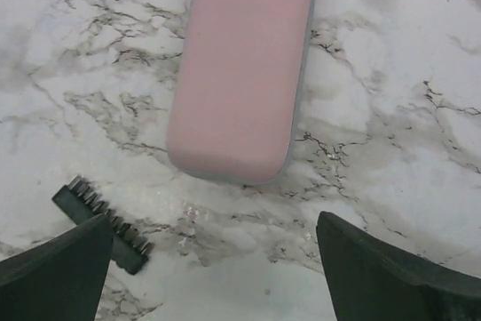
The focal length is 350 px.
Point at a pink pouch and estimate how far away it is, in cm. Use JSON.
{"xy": [232, 123], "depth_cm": 19.0}
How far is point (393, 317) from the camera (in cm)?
8.2
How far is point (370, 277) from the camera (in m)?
0.096
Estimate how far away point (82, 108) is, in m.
0.252
